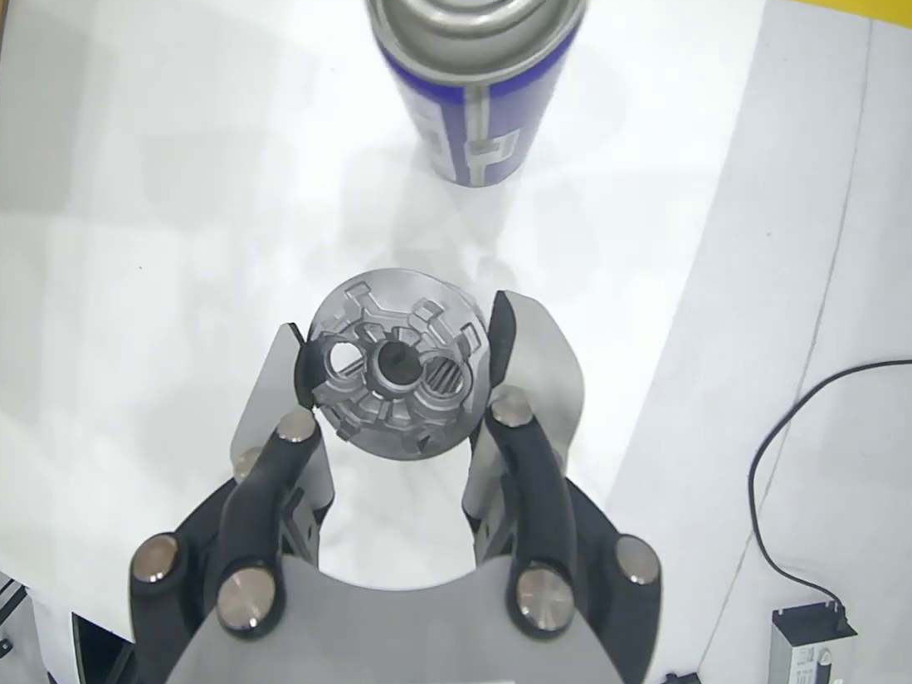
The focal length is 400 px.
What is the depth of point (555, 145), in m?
0.16
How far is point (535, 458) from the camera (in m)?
0.07
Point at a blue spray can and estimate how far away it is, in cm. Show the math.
Location: (476, 33)
Edges: (372, 28), (577, 28)
Size in pixels = 577 - 372 = 205 px
Physical size ≈ 3.8 cm
Depth = focal length · physical size / size in pixels = 400 · 3.8 / 205 = 7.4 cm
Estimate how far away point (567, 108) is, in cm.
15.8
